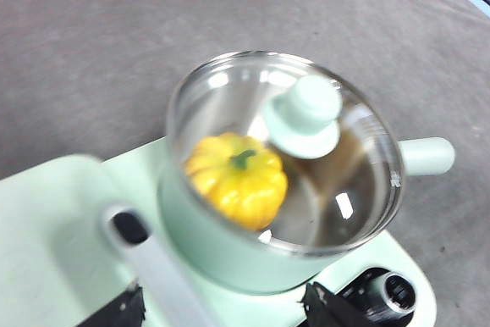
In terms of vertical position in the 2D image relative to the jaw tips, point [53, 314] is further down.
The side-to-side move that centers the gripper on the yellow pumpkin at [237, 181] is 8 mm to the right.
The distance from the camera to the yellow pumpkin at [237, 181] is 270 mm.
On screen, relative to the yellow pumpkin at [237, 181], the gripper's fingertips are lower.
